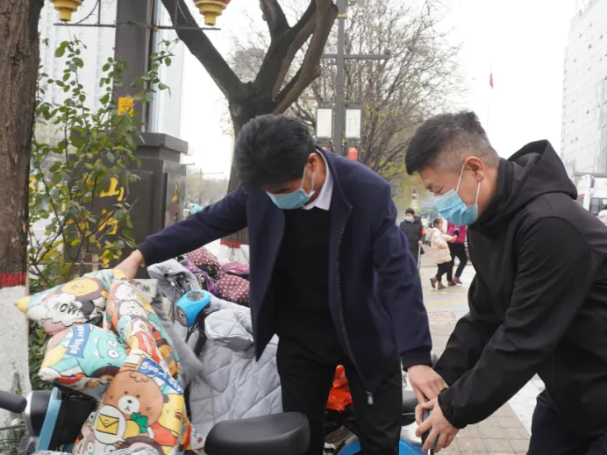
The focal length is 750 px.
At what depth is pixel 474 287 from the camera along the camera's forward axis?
2.71 metres

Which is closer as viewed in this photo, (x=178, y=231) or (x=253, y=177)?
(x=253, y=177)

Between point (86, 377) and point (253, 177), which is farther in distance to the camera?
point (253, 177)

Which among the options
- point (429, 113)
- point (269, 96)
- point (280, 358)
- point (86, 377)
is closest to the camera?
point (86, 377)

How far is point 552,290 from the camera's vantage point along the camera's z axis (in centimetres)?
205

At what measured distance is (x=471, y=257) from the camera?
2536 millimetres

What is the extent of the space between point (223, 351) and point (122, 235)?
2.04 m

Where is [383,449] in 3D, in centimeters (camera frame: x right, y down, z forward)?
(33, 92, 310)

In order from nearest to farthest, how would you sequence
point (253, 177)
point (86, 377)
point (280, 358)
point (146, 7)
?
point (86, 377)
point (253, 177)
point (280, 358)
point (146, 7)

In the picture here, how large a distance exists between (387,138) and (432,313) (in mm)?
17795

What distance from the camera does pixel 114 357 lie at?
7.61 ft

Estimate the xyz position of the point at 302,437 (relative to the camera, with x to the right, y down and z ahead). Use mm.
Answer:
(-3, 705, 2538)

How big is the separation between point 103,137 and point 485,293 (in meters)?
2.92

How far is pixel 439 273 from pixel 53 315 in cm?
1465

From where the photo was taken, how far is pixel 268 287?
308cm

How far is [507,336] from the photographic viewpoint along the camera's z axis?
2118mm

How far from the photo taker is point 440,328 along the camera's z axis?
34.1 feet

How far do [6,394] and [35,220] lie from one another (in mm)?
2932

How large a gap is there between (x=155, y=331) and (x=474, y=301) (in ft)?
3.76

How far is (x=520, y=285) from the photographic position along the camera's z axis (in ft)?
6.93

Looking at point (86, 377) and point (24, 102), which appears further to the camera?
point (24, 102)

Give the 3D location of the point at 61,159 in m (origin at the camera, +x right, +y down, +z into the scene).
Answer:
(-1.57, -0.44, 5.02)

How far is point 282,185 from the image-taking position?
276cm
